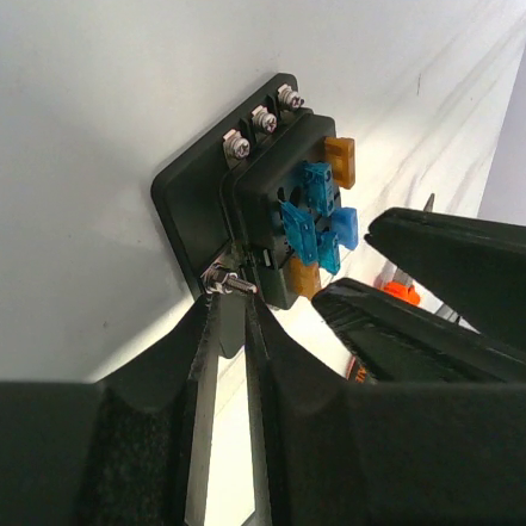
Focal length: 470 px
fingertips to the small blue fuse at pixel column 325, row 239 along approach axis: 2.2 centimetres.
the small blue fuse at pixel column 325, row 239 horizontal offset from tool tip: Right by 3.8 centimetres.
